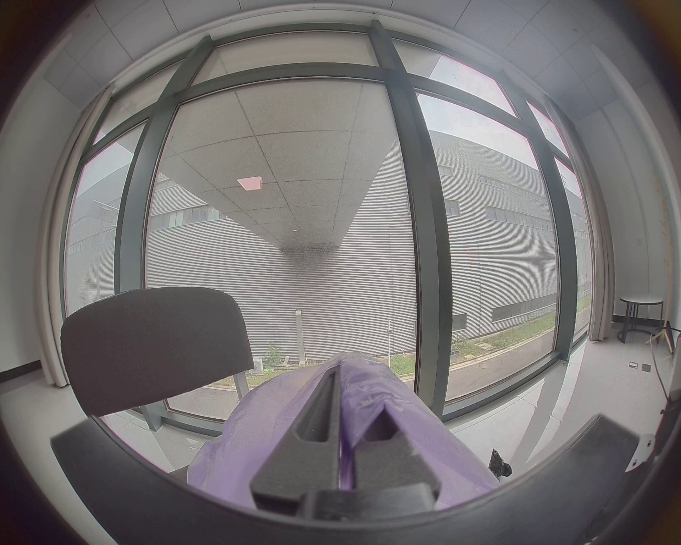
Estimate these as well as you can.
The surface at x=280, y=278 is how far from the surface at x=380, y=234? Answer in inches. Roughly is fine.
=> The surface at x=280, y=278 lies at a distance from the surface at x=380, y=234 of about 19 inches.
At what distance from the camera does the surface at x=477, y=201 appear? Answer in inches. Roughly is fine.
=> Along the camera's viewing axis, the surface at x=477, y=201 is 33 inches out.
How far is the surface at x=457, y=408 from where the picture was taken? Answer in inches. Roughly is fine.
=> From the viewpoint of this photo, the surface at x=457, y=408 is 29 inches away.
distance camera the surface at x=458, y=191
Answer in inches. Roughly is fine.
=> The z-distance from the camera to the surface at x=458, y=191 is 33 inches.
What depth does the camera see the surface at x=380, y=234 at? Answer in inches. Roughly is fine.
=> Along the camera's viewing axis, the surface at x=380, y=234 is 31 inches out.
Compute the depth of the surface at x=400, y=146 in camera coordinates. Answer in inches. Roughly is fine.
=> Along the camera's viewing axis, the surface at x=400, y=146 is 32 inches out.
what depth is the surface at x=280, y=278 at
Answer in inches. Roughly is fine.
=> The camera is separated from the surface at x=280, y=278 by 30 inches.
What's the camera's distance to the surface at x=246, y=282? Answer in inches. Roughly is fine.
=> Seen from the camera, the surface at x=246, y=282 lies at a depth of 29 inches.
